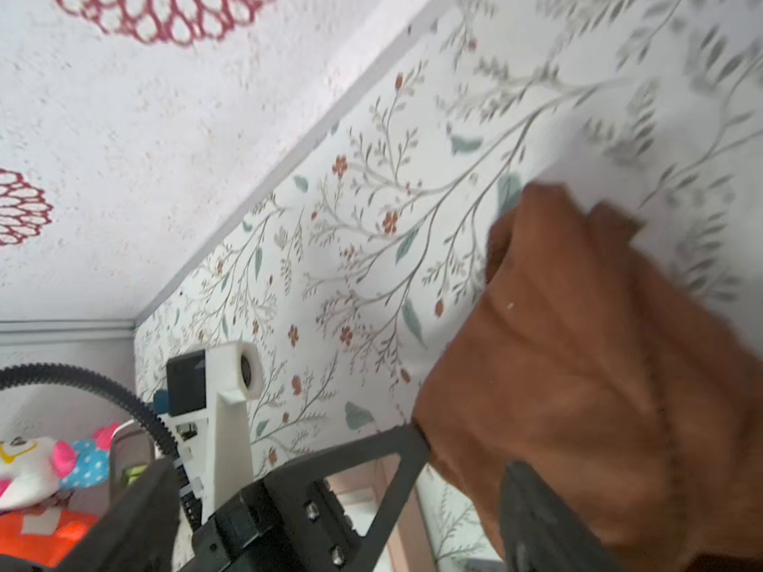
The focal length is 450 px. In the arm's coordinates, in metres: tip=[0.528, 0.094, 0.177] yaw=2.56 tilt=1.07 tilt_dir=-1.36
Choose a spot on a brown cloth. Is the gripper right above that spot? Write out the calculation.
Brown cloth: at (591, 379)
Where the gripper would land: (609, 420)
Gap right in the image ≈ -0.005 m
Gap up in the image ≈ 0.013 m
Image right, in the arm's axes = (cos(yaw), sin(yaw)) = (cos(2.56), sin(2.56)) = (-0.836, 0.549)
Image up, in the arm's axes = (-sin(yaw), cos(yaw)) = (-0.549, -0.836)
Move = gap right * image right + gap up * image up = -0.005 * (-0.836, 0.549) + 0.013 * (-0.549, -0.836) = (-0.003, -0.014) m
Target = tip + move = (0.528, 0.094) + (-0.003, -0.014) = (0.525, 0.080) m
Distance to move = sqrt((-0.003)^2 + (-0.014)^2) = 0.014 m
Lined up (within 0.02 m)? 0.014 < 0.02, so yes
